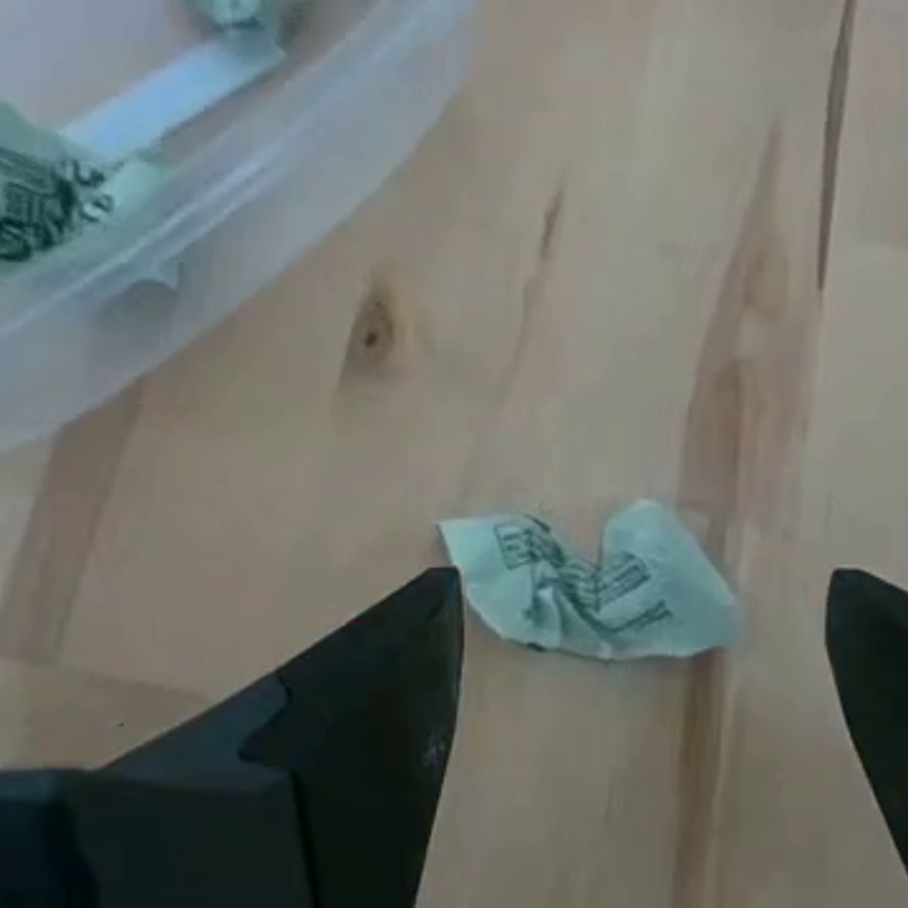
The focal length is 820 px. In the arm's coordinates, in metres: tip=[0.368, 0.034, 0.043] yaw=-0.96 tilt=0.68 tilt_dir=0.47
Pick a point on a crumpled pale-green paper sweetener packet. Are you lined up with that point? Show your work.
Crumpled pale-green paper sweetener packet: at (586, 583)
Spot straight below the gripper: (608, 639)
Error right in the image: about -0.004 m
Error up in the image: about 0.010 m
Image right, in the arm's axes = (cos(yaw), sin(yaw)) = (cos(-0.96), sin(-0.96)) = (0.574, -0.819)
Image up, in the arm's axes = (-sin(yaw), cos(yaw)) = (0.819, 0.574)
Move = error right * image right + error up * image up = -0.004 * (0.574, -0.819) + 0.010 * (0.819, 0.574) = (0.006, 0.009) m
New position = tip + move = (0.368, 0.034) + (0.006, 0.009) = (0.374, 0.043) m
Distance to move = sqrt(0.006^2 + 0.009^2) = 0.011 m
Lined up (within 0.02 m)? 0.011 < 0.02, so yes
